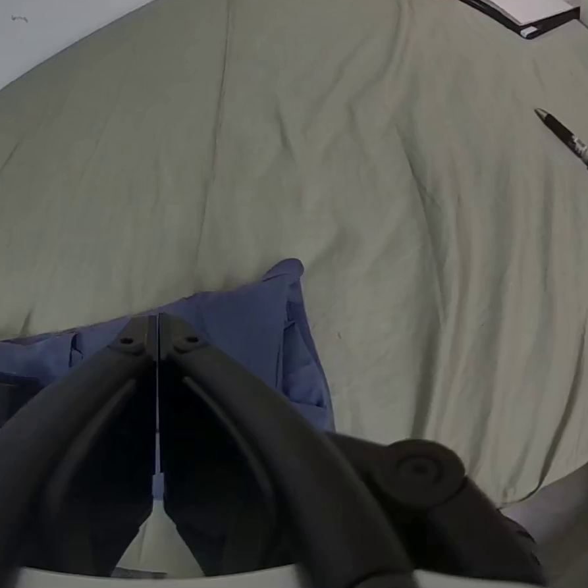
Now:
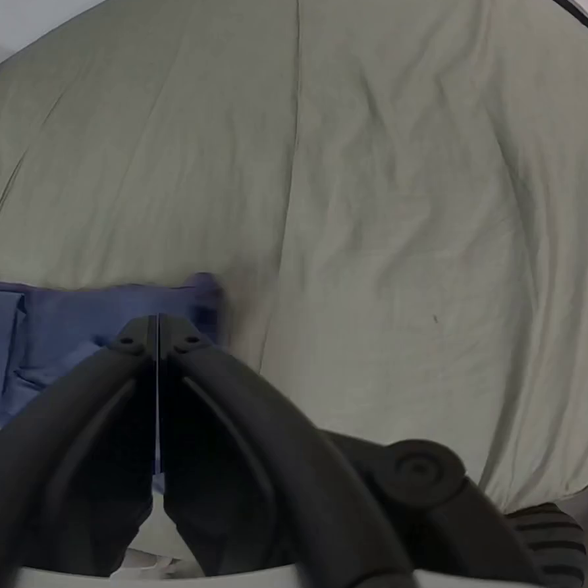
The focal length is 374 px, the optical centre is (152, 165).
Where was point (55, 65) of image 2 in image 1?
[13, 116]
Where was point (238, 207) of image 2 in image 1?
[158, 243]
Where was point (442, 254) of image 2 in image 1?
[346, 274]
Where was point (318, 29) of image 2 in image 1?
[242, 68]
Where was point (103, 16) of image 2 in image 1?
[57, 67]
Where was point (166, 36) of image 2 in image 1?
[109, 85]
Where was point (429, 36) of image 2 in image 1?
[346, 64]
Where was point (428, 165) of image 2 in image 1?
[334, 190]
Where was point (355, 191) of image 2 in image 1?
[263, 221]
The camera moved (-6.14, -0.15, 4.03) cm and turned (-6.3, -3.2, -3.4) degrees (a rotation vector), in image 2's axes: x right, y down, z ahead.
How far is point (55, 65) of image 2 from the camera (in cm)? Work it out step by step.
Same point in image 1: (13, 116)
Lens distortion: too large to triangulate
Depth by eye ~ 90.9 cm
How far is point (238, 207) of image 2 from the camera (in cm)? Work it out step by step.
Same point in image 1: (158, 243)
Lens distortion: small
Corrected for the turn = (158, 243) rotated by (6.3, 3.2, 3.4) degrees = (175, 202)
Parallax in x = 175 - 238 = -63 px
Pixels from centre = 175 - 152 = 23 px
Depth = (focal length * move right - pixels from centre * move ahead) / parallax = (374 * (-6.14) - 23 * 4.03) / (-63) = (-2296.36 - 92.69) / (-63) = -2389.05 / (-63) = 37.9 cm
